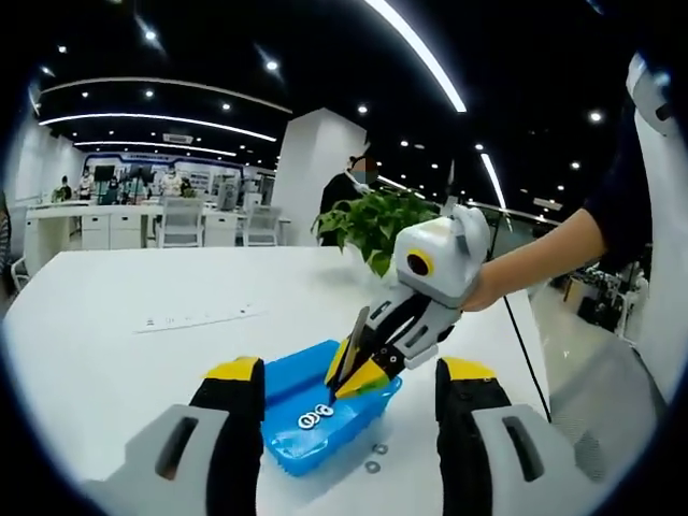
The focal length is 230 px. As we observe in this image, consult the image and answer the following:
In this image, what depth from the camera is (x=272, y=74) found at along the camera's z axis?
95.18 inches

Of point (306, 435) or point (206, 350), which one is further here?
point (206, 350)

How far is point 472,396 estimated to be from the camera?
6.6cm

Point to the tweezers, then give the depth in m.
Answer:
(352, 342), 0.189 m

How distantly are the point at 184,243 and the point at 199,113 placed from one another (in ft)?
11.516

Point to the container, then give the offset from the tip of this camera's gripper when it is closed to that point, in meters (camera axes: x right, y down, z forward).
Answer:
(291, 435), offset (-0.064, 0.130, 0.066)

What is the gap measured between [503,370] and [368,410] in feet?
1.098

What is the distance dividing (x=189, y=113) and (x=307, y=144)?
2954mm

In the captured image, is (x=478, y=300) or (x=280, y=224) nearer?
(x=478, y=300)

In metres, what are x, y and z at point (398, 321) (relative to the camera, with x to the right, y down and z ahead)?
(0.050, 0.064, 0.220)

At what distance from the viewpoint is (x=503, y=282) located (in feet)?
0.677

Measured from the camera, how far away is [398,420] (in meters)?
0.227

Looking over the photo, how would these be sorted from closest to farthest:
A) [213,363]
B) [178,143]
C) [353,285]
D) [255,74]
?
[213,363], [353,285], [255,74], [178,143]

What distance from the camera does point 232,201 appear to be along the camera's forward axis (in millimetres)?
3043

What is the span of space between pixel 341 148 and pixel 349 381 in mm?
3888

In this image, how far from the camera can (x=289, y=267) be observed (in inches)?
32.23

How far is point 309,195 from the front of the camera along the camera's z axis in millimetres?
3280

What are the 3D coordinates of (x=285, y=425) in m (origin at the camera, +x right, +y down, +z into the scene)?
(-0.070, 0.184, 0.194)

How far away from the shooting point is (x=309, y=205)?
3262mm
